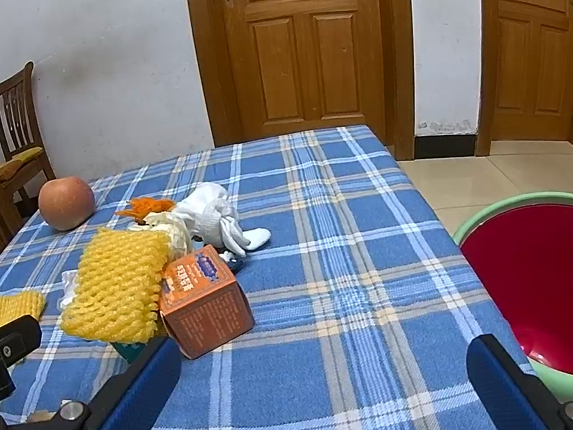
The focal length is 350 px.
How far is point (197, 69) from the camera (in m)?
1.390
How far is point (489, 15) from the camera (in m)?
1.278
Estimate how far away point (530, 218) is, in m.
0.350
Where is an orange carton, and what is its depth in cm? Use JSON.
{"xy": [206, 309], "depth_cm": 18.9}
